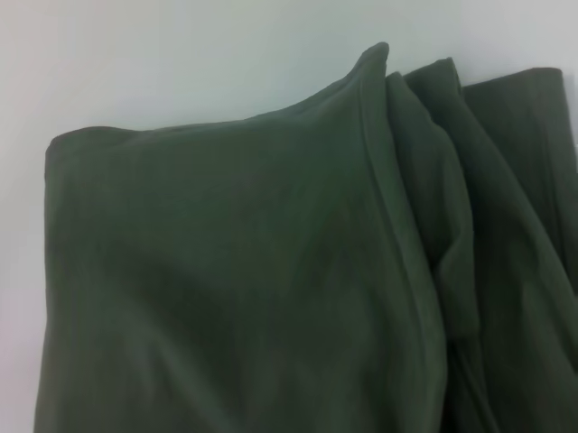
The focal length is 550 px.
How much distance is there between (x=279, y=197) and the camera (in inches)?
11.76

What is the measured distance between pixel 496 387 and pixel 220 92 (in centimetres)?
23.5

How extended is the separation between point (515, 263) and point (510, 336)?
0.03 metres

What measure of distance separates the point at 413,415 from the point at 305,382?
0.05m

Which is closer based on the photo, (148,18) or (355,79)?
(355,79)

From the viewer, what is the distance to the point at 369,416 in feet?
0.79

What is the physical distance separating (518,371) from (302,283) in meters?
0.10

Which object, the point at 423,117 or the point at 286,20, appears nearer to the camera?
the point at 423,117

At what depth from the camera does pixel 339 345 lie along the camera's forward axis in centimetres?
25.6

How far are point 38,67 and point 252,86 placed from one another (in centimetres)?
20.5

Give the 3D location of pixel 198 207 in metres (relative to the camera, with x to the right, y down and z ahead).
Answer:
(-0.056, -0.006, 0.317)

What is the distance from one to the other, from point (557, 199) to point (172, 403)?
209 mm

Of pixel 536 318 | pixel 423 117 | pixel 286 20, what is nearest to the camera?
pixel 536 318

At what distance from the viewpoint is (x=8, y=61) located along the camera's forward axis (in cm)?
45.9

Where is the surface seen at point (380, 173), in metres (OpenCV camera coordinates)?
(0.044, -0.022, 0.278)

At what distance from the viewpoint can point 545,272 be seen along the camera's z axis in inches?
9.18

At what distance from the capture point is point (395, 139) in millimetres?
284

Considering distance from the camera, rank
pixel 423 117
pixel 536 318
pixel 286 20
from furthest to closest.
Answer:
pixel 286 20
pixel 423 117
pixel 536 318

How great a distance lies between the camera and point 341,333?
0.848ft

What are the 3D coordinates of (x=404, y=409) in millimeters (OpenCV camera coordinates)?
(47, 83, 237)

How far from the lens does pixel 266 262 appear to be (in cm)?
28.7

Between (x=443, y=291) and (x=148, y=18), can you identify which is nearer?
(x=443, y=291)

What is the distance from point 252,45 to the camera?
0.35m
